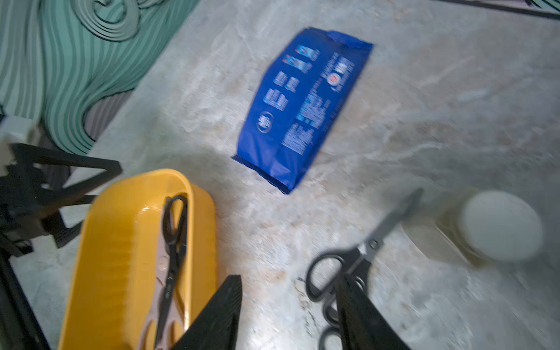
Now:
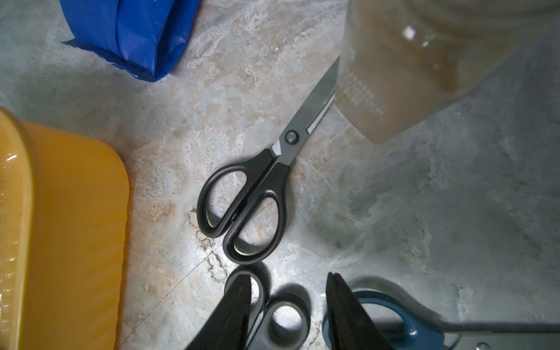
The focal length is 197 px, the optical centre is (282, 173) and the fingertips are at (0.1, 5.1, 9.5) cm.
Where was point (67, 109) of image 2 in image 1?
[220, 193]
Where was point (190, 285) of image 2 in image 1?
[289, 335]
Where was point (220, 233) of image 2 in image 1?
[319, 300]
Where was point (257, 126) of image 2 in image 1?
[348, 230]
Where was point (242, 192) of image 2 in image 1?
[338, 275]
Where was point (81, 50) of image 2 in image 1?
[238, 162]
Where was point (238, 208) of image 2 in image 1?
[334, 285]
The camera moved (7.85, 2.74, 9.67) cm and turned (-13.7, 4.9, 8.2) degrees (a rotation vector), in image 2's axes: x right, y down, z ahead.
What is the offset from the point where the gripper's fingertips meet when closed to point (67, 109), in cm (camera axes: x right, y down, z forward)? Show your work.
In image 1: (220, 193)
Lens distortion: small
Corrected for the turn = (220, 193) rotated by (13.7, -4.9, -8.2) degrees = (201, 156)
Shift in x = 201 - 67 = 134 px
Pixels from centre = 201 - 282 = -81 px
Depth = (focal length * move right - pixels from centre * move ahead) / shift = (197 * 7.85 - (-81) * 9.67) / 134 = (1546.45 - (-783.27)) / 134 = 2329.72 / 134 = 17.4 cm
Right of the camera ~ -19.1 cm
Down from the camera ~ -5.3 cm
Offset = (right, down, depth) - fingertips = (-19.1, -5.3, 17.4) - (0.1, 5.1, 9.5) = (-19.2, -10.4, 7.9) cm
Is that point where the fingertips would close? no
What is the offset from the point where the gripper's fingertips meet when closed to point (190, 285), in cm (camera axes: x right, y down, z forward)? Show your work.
In image 1: (289, 335)
Lens distortion: small
Corrected for the turn = (289, 335) rotated by (13.7, -4.9, -8.2) degrees = (289, 267)
Shift in x = 289 - 190 = 99 px
Pixels from centre = 289 - 282 = 7 px
Depth = (focal length * move right - pixels from centre * move ahead) / shift = (197 * 7.85 - 7 * 9.67) / 99 = (1546.45 - 67.69) / 99 = 1478.76 / 99 = 14.9 cm
Right of the camera ~ -7.0 cm
Down from the camera ~ 7.9 cm
Offset = (right, down, depth) - fingertips = (-7.0, 7.9, 14.9) - (0.1, 5.1, 9.5) = (-7.1, 2.8, 5.4) cm
Is that point where the fingertips would close? no
